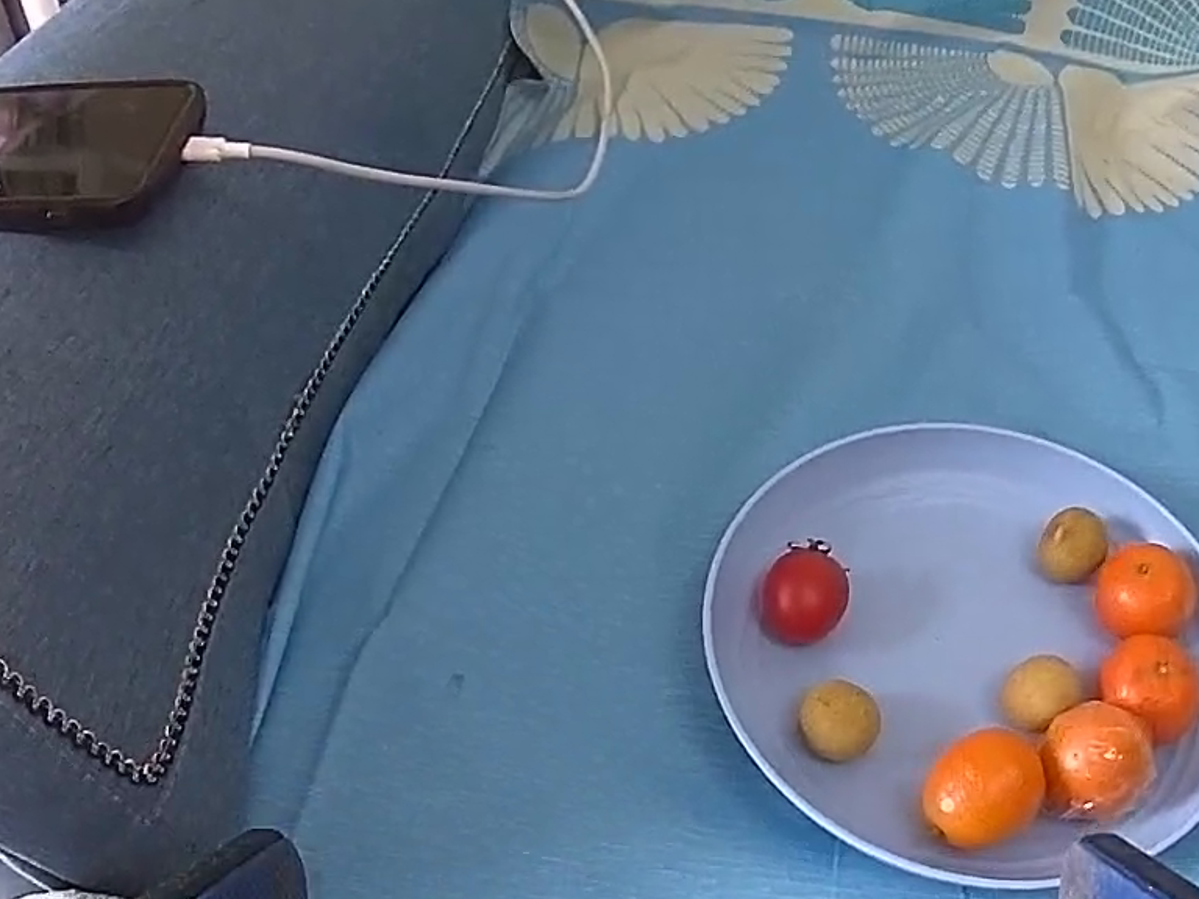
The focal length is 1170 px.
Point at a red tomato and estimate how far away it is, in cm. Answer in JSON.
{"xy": [804, 593], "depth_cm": 39.2}
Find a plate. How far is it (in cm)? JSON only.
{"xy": [935, 515], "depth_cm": 43.5}
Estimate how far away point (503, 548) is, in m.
0.432
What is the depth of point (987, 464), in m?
0.441
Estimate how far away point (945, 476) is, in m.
0.443
